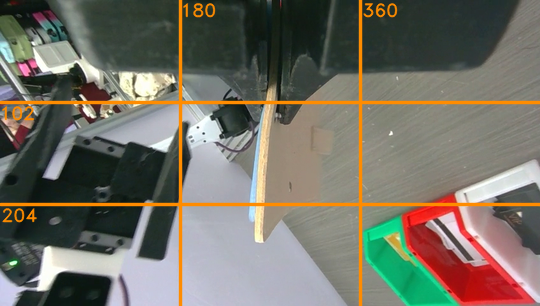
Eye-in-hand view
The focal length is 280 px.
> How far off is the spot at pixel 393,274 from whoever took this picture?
About 60.9 centimetres.
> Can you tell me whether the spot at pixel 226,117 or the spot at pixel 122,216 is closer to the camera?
The spot at pixel 122,216, I think.
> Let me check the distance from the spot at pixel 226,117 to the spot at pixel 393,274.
Close to 51.1 centimetres.
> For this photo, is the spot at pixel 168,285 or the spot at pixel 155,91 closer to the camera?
It's the spot at pixel 168,285.
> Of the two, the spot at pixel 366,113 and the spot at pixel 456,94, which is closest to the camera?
The spot at pixel 456,94 is in front.
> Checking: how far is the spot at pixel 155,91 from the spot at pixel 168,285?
~60.1 centimetres
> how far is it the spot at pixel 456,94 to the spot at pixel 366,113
Just about 15.4 centimetres.
